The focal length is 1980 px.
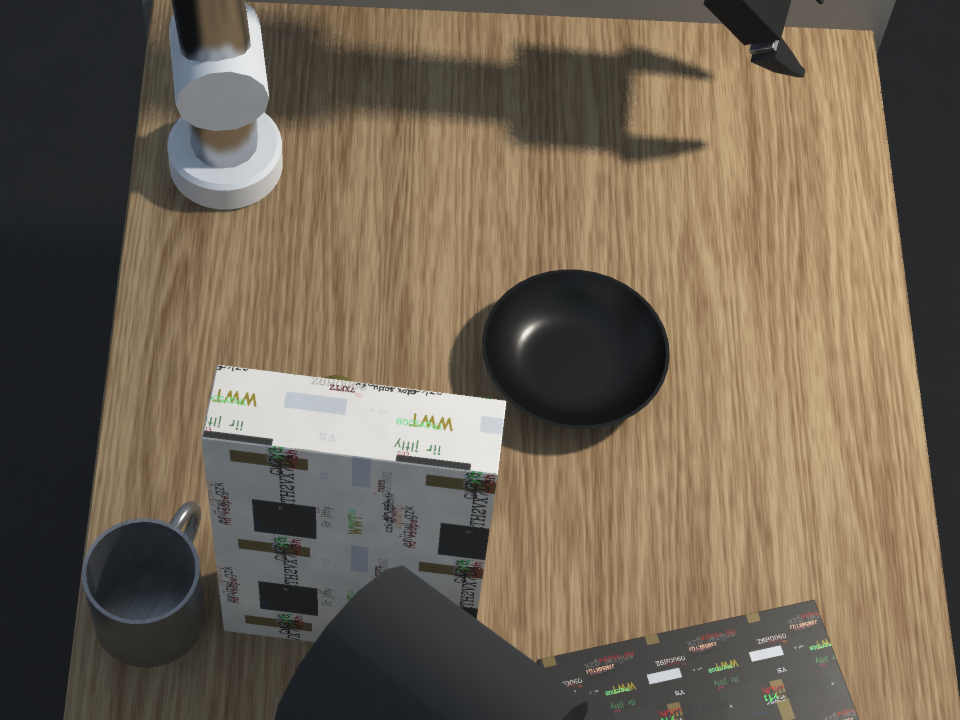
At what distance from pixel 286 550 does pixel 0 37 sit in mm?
1528

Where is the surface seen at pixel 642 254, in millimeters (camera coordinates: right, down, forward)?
(139, -90, 1698)

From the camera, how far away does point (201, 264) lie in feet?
5.462

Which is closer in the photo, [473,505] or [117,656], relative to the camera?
[473,505]

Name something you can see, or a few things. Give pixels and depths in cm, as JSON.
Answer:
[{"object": "box", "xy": [342, 494], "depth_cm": 128.5}]

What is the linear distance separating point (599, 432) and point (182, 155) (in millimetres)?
425

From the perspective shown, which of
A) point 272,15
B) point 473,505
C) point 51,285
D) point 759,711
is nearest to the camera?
point 473,505

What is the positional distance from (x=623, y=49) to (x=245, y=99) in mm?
402

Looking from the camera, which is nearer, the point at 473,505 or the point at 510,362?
the point at 473,505

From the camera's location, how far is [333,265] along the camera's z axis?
1.673 metres

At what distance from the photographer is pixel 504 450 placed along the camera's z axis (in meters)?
1.589

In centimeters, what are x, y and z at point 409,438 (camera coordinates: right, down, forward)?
(-4.4, 4.9, 125.0)

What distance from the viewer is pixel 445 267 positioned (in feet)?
5.507

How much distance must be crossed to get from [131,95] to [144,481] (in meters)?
1.197

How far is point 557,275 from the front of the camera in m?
1.646

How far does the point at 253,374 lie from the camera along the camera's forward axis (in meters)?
1.268

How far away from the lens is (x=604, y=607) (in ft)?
4.992

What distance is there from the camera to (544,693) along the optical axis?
2.947 feet
